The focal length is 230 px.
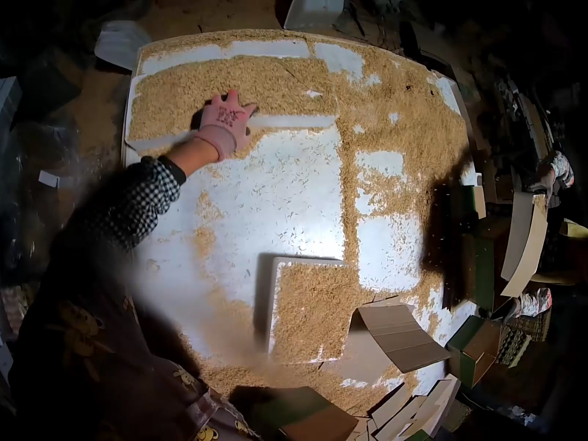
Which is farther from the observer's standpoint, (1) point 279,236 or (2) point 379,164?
(2) point 379,164

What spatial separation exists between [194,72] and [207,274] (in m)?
0.44

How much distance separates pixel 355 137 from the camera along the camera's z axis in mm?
540

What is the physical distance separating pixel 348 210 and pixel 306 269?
0.19 m

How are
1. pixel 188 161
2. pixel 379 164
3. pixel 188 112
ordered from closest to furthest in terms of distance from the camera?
pixel 188 161 → pixel 188 112 → pixel 379 164

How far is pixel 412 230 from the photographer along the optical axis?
0.59 m

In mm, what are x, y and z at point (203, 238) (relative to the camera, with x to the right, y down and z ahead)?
(-196, 38, 458)

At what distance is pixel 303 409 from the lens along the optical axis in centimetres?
36.6

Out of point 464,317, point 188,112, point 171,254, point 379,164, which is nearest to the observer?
point 188,112

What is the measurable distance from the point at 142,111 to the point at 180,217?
0.813 ft

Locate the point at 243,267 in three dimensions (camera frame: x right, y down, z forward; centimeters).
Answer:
(-11.1, 10.2, 47.8)

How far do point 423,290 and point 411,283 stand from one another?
68mm

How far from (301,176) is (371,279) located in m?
0.32

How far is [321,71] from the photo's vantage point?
0.45 metres

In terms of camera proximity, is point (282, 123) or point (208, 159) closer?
point (208, 159)

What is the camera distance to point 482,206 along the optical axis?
25.42 inches

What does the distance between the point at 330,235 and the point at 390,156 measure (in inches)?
11.37

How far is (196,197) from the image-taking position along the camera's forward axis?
454 mm

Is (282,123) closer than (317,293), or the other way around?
(317,293)

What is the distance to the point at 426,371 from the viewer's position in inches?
24.49

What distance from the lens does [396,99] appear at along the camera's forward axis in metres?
0.57

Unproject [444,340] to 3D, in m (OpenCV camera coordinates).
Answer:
(0.608, 0.469, 0.649)

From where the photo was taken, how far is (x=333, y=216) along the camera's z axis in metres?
0.53
